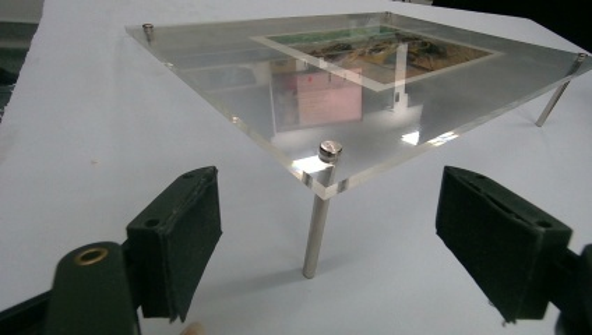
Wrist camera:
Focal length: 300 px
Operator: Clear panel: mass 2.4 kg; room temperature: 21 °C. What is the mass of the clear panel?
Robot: The clear panel has a mass of 2.4 kg.
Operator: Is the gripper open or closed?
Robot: The gripper is open.
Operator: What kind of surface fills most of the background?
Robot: A plain white surface
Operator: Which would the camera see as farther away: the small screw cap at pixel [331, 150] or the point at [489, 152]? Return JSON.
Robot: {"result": "point at [489, 152]"}
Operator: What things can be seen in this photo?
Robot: Clear panel, metal posts, picture, black gripper jaws
